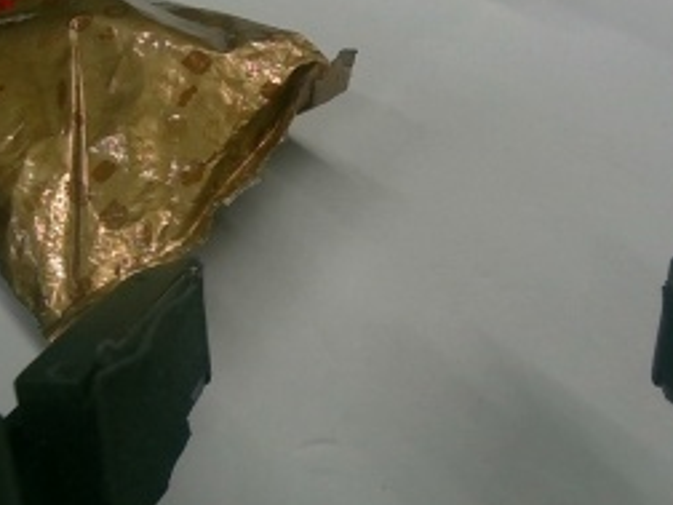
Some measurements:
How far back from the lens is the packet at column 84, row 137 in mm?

157 millimetres

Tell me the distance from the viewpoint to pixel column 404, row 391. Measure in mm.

138 millimetres

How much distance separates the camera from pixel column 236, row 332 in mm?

146 millimetres

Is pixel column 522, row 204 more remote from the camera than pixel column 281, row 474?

yes

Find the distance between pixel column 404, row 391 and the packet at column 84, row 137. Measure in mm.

106 millimetres

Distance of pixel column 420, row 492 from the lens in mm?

128 millimetres

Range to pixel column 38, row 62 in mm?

165 millimetres

